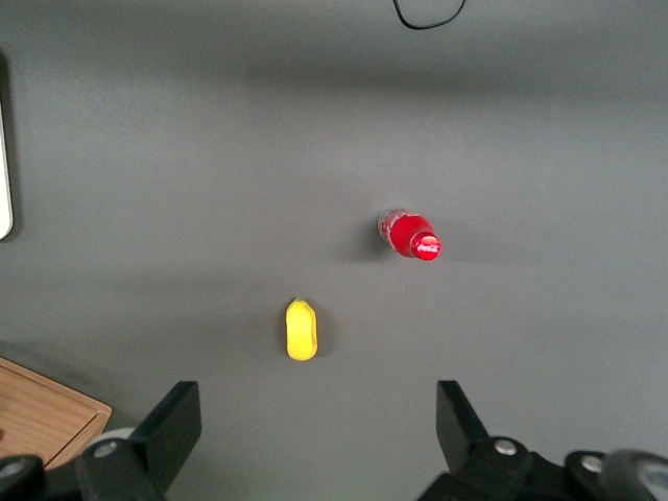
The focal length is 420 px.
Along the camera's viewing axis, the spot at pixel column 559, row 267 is 62.1 cm out.
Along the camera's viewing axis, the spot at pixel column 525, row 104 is 57.7 cm out.
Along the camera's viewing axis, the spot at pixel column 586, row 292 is 63.3 cm out.
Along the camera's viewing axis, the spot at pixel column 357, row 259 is 60.2 cm out.
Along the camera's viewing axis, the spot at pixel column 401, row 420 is 65.8 cm out.
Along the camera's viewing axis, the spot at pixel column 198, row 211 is 57.8 cm out.
